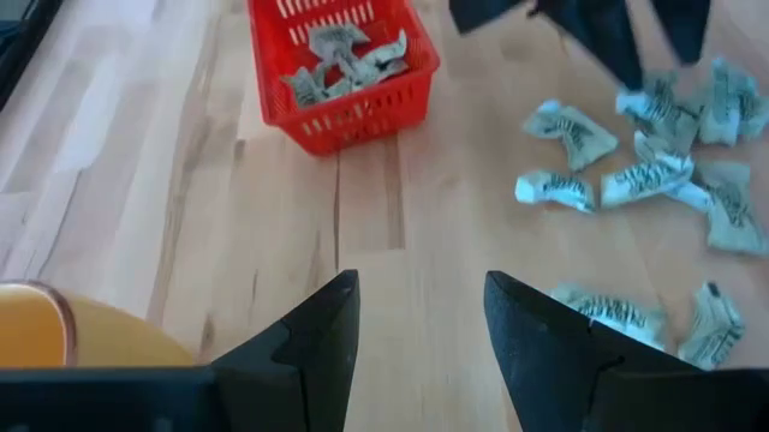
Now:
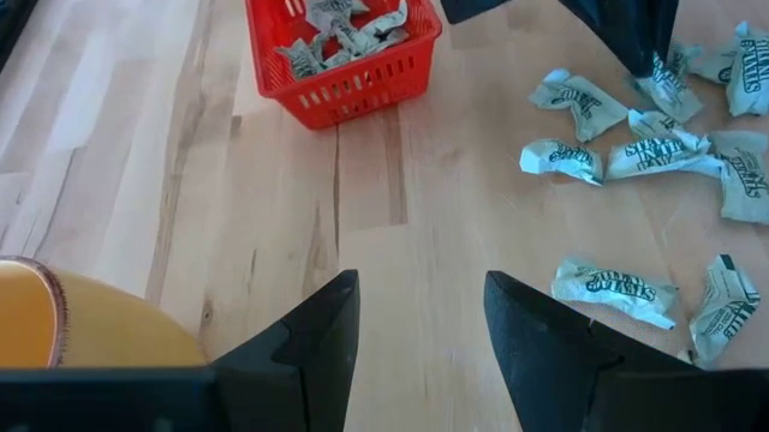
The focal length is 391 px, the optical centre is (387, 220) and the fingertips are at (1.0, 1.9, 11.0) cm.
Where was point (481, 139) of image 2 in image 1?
[477, 167]
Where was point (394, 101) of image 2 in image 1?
[394, 129]
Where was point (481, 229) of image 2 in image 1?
[477, 255]
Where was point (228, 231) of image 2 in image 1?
[231, 252]
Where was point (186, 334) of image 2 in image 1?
[188, 354]
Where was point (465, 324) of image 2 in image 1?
[462, 347]
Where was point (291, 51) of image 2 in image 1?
[294, 79]
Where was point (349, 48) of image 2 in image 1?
[350, 77]
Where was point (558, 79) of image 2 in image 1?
[550, 110]
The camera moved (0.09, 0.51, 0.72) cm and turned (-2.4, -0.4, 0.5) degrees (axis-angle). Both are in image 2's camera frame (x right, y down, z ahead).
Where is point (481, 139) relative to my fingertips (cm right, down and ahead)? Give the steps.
Match in image 1: (477, 167)
Lens distortion: small
Corrected for the turn = (477, 167) rotated by (2.4, 0.4, -0.5) degrees = (480, 149)
Disparity in y = 149 − 139 = 10 px
Pixels from centre = 149 − 220 = -71 px
Depth = (focal length × move down − pixels from centre × move ahead) ÷ disparity = (391 × 0.51 − (-71) × 0.72) ÷ 10 = (199.41 − (-51.12)) ÷ 10 = 250.53 ÷ 10 = 25.1 cm
Right of the camera = (x − centre x) × depth ÷ focal length = (481 − 387) × 25.1 ÷ 391 = 6.0 cm
Down from the camera = (y − centre y) × depth ÷ focal length = (139 − 220) × 25.1 ÷ 391 = -5.2 cm
From the fingertips = (right, down, depth) − fingertips = (6.0, -5.2, 25.1) − (1.0, 1.9, 11.0) = (5.0, -7.1, 14.1) cm
Between the fingers? no
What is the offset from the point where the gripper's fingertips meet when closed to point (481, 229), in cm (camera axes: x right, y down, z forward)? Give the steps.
Match in image 1: (477, 255)
Lens distortion: small
Corrected for the turn = (477, 255) rotated by (2.4, 0.4, -0.5) degrees = (480, 238)
Disparity in y = 238 − 229 = 9 px, too small to triangulate
Estimated depth ≈ 22.5 cm
Right of the camera = (x − centre x) × depth ÷ focal length = (481 − 387) × 22.5 ÷ 391 = 5.4 cm
Down from the camera = (y − centre y) × depth ÷ focal length = (229 − 220) × 22.5 ÷ 391 = 0.5 cm
From the fingertips = (right, down, depth) − fingertips = (5.4, 0.5, 22.5) − (1.0, 1.9, 11.0) = (4.4, -1.4, 11.5) cm
Between the fingers? no
